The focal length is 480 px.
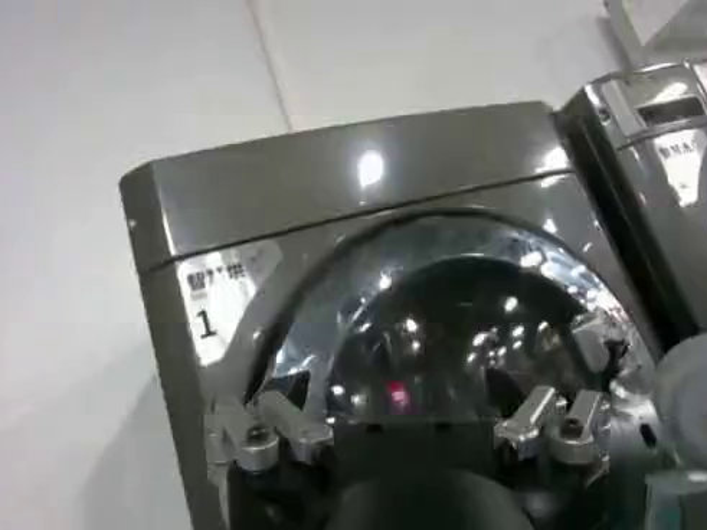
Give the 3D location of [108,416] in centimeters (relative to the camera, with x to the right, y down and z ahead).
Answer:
(-55.3, 34.4, 109.8)

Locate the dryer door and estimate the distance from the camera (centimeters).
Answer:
(424, 324), 59.3 centimeters

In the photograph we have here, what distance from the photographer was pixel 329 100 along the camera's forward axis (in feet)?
5.249

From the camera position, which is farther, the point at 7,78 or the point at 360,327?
the point at 7,78

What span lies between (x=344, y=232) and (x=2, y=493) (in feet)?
3.142

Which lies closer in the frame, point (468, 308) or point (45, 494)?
point (468, 308)

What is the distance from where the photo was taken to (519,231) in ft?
2.056

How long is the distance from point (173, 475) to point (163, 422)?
0.120m

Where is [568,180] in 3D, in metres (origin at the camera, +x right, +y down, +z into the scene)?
(0.326, -0.128, 0.704)

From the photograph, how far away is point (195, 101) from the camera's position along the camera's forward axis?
1.470 meters

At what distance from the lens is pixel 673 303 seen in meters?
0.704

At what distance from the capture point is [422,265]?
1.911 ft

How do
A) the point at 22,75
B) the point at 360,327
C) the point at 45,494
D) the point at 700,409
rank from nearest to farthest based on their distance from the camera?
the point at 700,409 → the point at 360,327 → the point at 45,494 → the point at 22,75

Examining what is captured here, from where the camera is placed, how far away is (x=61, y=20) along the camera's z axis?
146.2 centimetres

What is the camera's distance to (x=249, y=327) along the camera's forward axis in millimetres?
541

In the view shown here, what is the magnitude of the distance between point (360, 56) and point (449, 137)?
1174 mm

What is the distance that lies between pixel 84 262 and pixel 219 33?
880mm

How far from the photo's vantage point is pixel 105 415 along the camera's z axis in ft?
3.601
